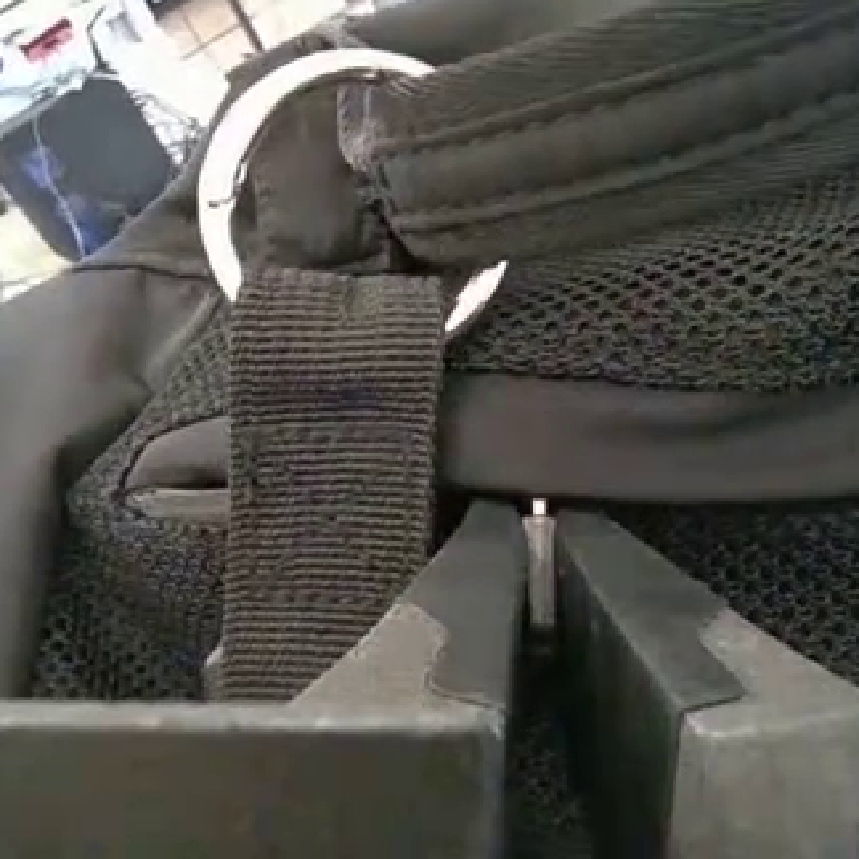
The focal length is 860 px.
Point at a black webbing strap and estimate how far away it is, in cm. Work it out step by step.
Location: (335, 372)
Endpoints: (232, 483), (430, 489)
Apparent size = √((430 − 232)² + (489 − 483)²) = 198 px
Real size ≈ 2.9 cm
Depth = focal length × real size ÷ apparent size = 860 × 2.9 ÷ 198 = 12.6 cm
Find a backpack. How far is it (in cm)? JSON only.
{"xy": [600, 478], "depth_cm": 11.6}
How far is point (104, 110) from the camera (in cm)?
284.6
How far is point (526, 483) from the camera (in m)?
0.12
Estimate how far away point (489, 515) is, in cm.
9.7
